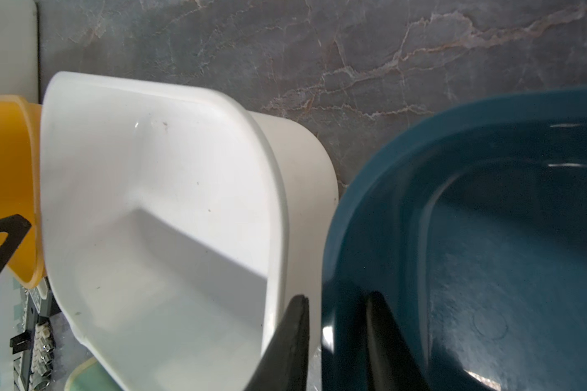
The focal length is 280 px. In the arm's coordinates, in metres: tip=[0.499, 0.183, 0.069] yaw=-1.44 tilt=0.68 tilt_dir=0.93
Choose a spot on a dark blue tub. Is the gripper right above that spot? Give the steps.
Dark blue tub: at (538, 224)
Going straight down, the gripper lands at: (336, 317)
Gap right in the image ≈ 0.061 m
Gap up in the image ≈ 0.027 m
Image right, in the arm's axes = (cos(yaw), sin(yaw)) = (cos(-1.44), sin(-1.44)) = (0.130, -0.991)
Image up, in the arm's axes = (-sin(yaw), cos(yaw)) = (0.991, 0.130)
Move = gap right × image right + gap up × image up = 0.061 × (0.130, -0.991) + 0.027 × (0.991, 0.130) = (0.035, -0.057) m
Goal = tip + move = (0.499, 0.183) + (0.035, -0.057) = (0.534, 0.126) m
Length of the move = √(0.035² + (-0.057)²) = 0.067 m
Lined up (within 0.02 m)? 0.067 ≥ 0.02, so no
